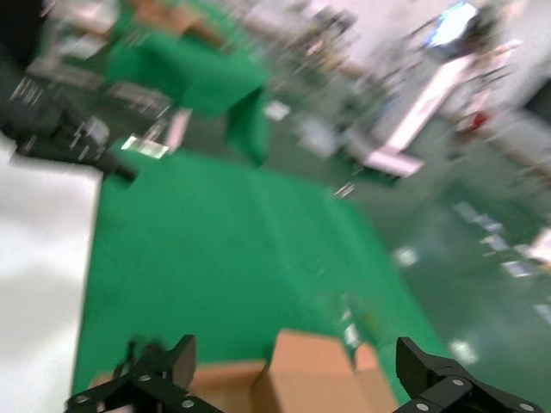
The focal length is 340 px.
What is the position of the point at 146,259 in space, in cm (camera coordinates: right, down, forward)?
(-18.5, 7.2, 47.7)

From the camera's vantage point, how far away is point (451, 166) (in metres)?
4.276

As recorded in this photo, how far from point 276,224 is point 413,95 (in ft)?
8.263

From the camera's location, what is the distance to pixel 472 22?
272.2 cm

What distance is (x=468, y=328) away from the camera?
207.4cm

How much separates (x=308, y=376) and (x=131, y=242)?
305mm

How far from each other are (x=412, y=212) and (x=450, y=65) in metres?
1.197

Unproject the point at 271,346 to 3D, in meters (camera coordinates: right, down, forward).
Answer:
(-0.008, 0.189, 0.463)

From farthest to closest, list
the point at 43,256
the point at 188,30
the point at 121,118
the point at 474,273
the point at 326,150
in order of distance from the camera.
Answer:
the point at 326,150 > the point at 474,273 > the point at 121,118 > the point at 188,30 > the point at 43,256

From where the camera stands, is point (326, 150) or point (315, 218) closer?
point (315, 218)

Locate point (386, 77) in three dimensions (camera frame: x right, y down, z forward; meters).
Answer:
(1.756, -2.113, 5.375)

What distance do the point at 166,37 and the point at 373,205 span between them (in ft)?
6.874

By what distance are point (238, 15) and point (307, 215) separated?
450.9 cm

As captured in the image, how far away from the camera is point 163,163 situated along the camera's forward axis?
0.658 meters

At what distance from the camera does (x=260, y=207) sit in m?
0.691

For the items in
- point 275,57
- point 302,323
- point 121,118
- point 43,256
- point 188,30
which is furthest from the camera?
point 275,57

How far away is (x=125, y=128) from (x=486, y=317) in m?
2.572

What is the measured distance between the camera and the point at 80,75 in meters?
2.059

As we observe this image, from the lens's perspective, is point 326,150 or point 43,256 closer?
point 43,256

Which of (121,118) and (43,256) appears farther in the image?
(121,118)

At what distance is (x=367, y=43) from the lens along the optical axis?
16.599 feet

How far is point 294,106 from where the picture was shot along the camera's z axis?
358.5 centimetres

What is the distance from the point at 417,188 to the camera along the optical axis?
132.42 inches
